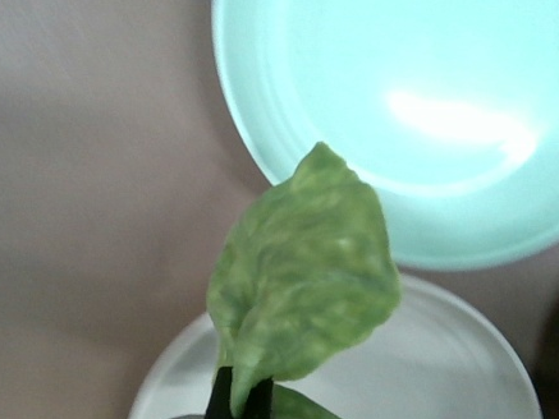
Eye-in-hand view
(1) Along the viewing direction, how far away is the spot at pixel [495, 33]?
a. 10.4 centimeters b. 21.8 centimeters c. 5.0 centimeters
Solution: b
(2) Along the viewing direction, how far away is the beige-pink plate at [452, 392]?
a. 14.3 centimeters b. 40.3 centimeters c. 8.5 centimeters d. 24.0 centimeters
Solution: d
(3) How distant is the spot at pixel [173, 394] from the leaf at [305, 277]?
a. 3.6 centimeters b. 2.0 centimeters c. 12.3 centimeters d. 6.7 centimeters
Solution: c
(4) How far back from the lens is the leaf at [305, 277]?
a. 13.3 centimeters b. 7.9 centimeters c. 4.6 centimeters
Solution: a
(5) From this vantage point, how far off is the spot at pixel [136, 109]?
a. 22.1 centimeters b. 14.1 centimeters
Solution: a
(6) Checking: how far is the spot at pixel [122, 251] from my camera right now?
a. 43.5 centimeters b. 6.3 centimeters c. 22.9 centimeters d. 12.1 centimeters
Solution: c
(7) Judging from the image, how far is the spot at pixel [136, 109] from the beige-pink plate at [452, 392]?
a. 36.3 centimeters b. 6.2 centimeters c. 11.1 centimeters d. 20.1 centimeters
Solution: d
